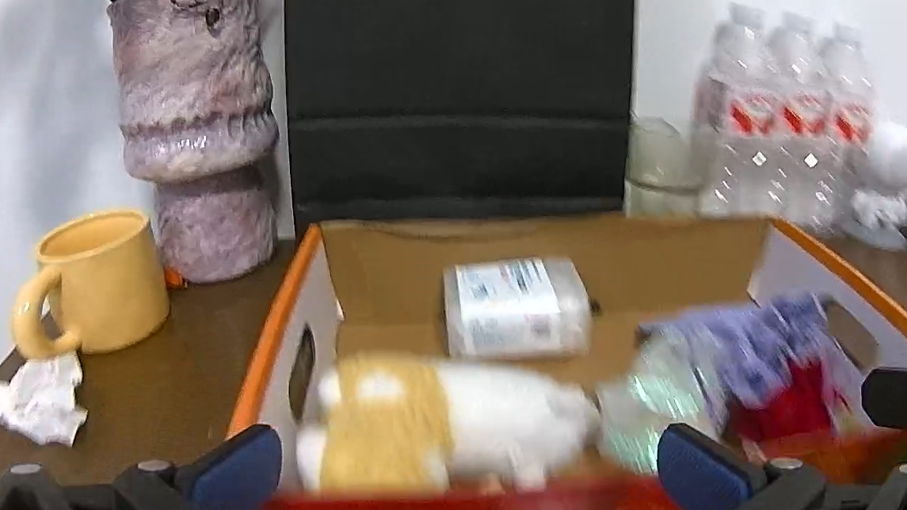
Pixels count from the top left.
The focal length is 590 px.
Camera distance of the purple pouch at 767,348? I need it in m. approx. 0.253m
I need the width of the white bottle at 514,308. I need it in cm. approx. 8.4cm
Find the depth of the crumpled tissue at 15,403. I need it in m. approx. 0.281m
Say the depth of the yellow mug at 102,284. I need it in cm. approx. 34.6cm
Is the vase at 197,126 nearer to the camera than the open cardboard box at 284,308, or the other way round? the open cardboard box
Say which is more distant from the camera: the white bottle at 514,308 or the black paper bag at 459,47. the black paper bag
